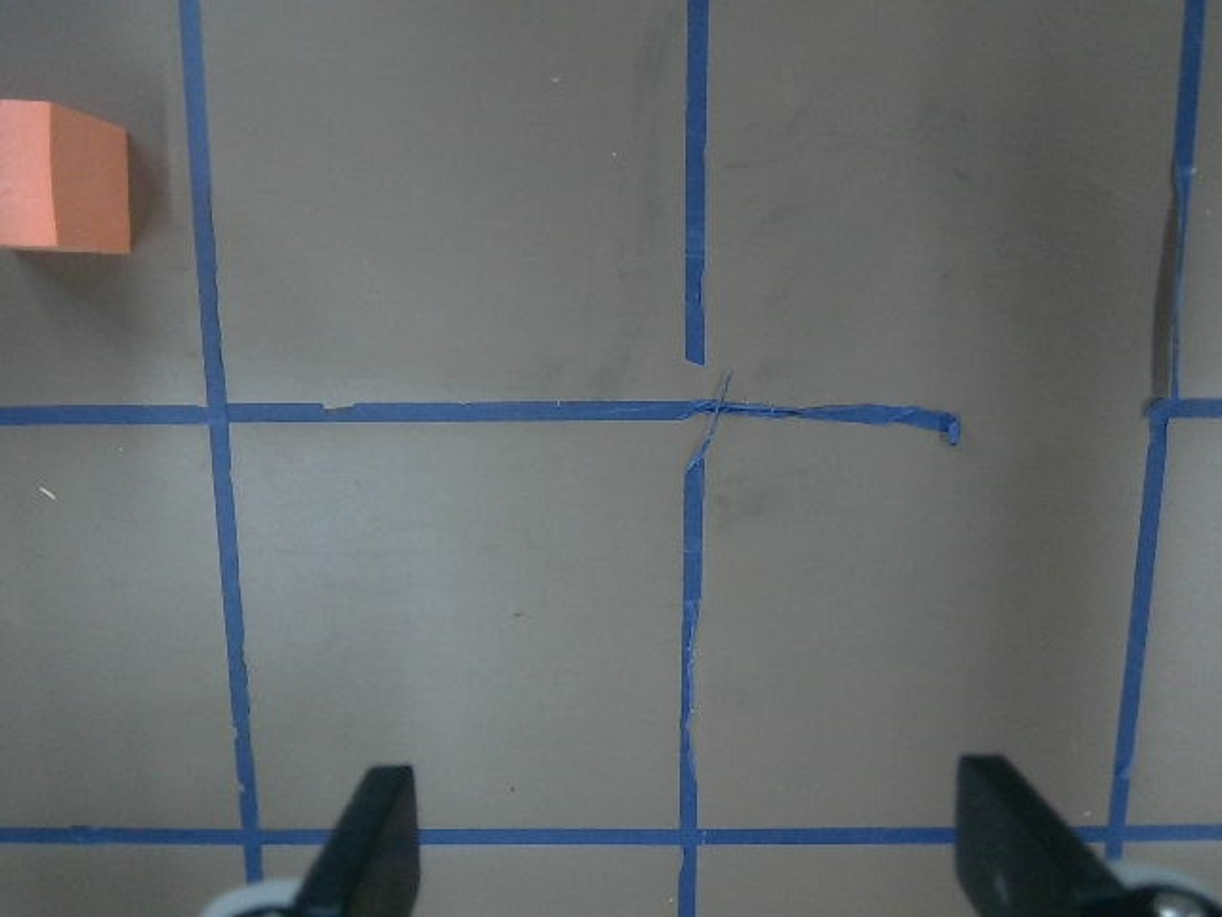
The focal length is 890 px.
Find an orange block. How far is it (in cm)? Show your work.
Position in the image: (62, 153)
Edges: (65, 107), (65, 251)
Apparent span = 251 - 107 = 144 px
Actual span ~ 6.2 cm
Depth = focal length * actual span / apparent span = 890 * 6.2 / 144 = 38.3 cm
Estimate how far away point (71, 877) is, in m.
0.508
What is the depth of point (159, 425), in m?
0.460
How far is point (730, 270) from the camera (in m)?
0.443
